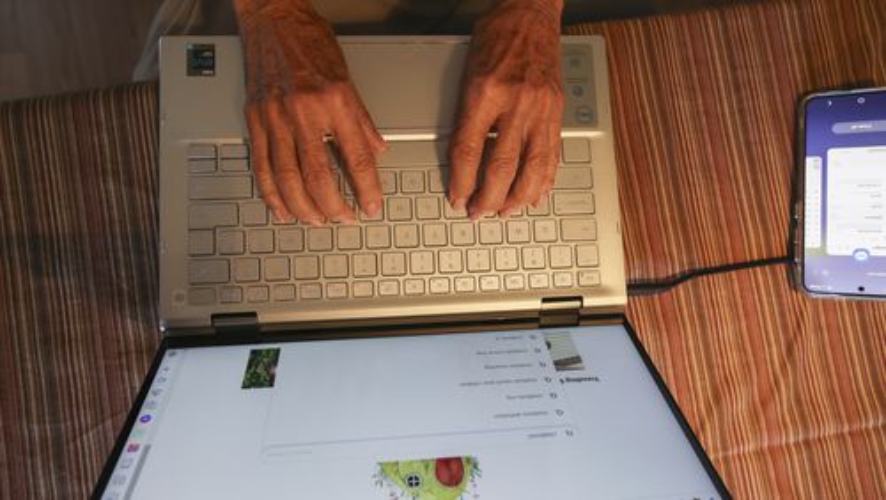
**What's the span of the laptop keyboard located at [383, 242] along its longest direction? Roughly is fine. Answer in a sentence.**
From one end to the other, the laptop keyboard located at [383, 242] is roughly 28 cm.

**Could you work out the distance between the laptop keyboard located at [383, 242] and the trackpad located at [408, 82]? Roughly is fine. Answer in a sentence.**
The estimated distance from the trackpad located at [408, 82] to the laptop keyboard located at [383, 242] is 12 cm.

**Depth of the black cable located at [700, 273] from the viewer? Roughly is fine. Answer in a sentence.**
Looking through the camera, the black cable located at [700, 273] is about 66 cm away.

